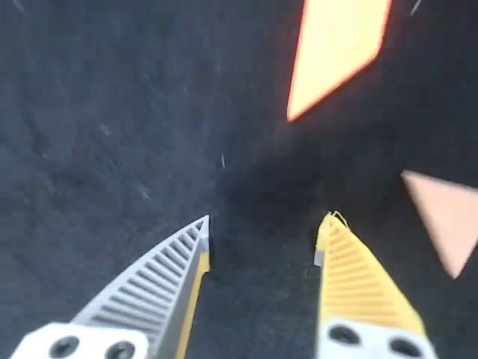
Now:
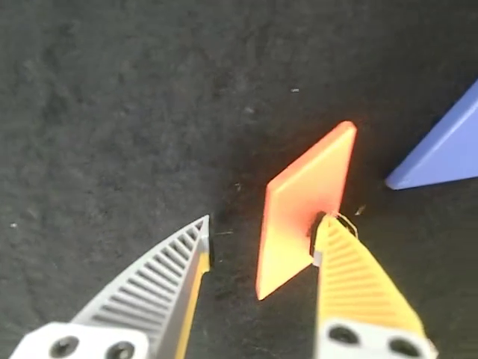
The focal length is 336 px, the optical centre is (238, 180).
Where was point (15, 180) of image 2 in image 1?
out of view
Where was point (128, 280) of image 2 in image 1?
on the gripper
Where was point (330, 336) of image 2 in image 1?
on the gripper
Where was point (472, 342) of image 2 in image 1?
out of view
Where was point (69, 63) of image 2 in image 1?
out of view
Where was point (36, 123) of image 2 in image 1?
out of view
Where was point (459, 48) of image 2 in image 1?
out of view
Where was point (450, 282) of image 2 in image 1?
out of view
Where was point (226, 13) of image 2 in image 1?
out of view
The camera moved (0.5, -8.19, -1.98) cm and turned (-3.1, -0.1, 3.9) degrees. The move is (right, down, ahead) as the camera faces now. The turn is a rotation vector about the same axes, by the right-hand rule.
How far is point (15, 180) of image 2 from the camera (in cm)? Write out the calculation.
Match in image 1: out of view, so can't triangulate
Estimated depth ≈ 12.7 cm
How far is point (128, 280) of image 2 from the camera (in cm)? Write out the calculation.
Match in image 1: it moves with the camera, so can't triangulate
Estimated depth ≈ 9.3 cm
